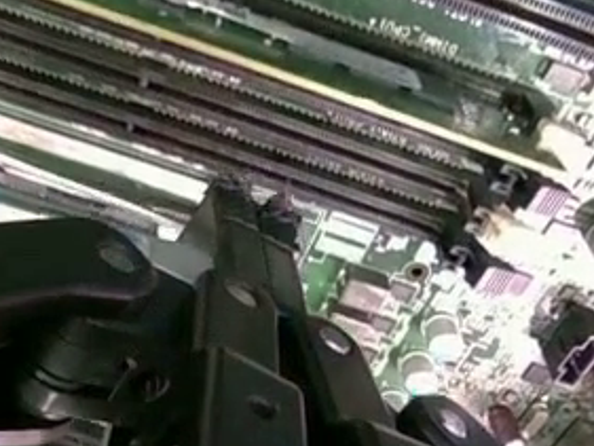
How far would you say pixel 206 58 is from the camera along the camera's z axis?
0.164 metres

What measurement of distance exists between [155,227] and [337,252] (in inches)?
1.65

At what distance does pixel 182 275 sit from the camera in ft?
0.408

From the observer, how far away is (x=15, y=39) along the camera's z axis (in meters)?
0.162

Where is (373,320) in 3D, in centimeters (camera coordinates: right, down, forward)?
(1.7, 2.3, 19.8)

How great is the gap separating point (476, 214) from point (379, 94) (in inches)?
1.66

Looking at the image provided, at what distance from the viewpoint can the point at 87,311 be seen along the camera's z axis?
10.2 centimetres

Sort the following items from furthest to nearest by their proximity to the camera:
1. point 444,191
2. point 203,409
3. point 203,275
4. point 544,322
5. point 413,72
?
point 544,322
point 444,191
point 413,72
point 203,275
point 203,409

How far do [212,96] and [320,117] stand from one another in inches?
0.91

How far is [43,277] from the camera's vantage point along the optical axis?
9.7 cm

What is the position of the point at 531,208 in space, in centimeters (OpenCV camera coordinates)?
(4.4, -0.2, 16.8)

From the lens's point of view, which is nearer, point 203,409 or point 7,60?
point 203,409

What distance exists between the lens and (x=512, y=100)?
17.0 cm

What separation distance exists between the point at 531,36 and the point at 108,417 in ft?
0.339

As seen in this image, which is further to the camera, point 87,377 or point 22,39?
point 22,39

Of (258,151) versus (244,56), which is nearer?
(244,56)

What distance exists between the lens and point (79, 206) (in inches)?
7.12

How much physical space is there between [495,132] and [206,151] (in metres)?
0.058

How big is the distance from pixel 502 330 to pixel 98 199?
0.100 meters

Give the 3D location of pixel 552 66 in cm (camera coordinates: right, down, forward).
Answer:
(4.8, -3.0, 17.2)

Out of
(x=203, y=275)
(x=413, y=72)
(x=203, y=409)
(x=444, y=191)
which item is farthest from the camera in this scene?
(x=444, y=191)

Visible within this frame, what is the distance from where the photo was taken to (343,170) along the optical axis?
0.183 metres

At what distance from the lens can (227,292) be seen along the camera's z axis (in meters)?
0.116
